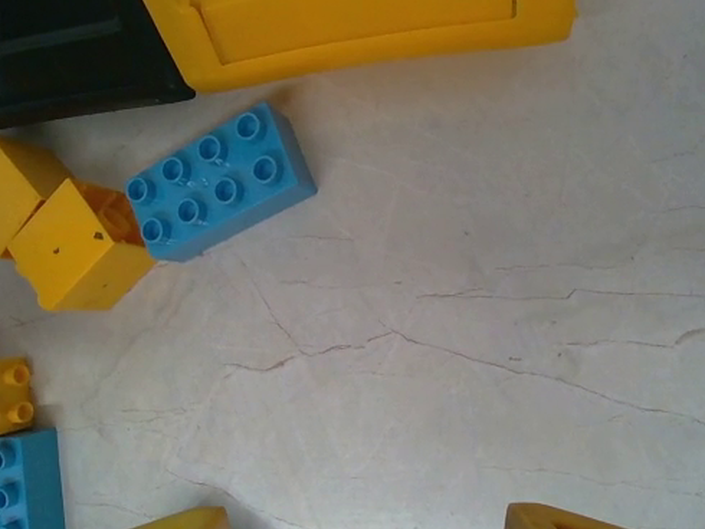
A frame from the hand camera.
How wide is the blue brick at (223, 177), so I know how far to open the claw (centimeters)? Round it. About 3 cm, judging by the image.
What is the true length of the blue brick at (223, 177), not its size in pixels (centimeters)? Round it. 6 cm end to end.
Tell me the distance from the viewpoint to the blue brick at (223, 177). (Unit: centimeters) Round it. 19 cm.
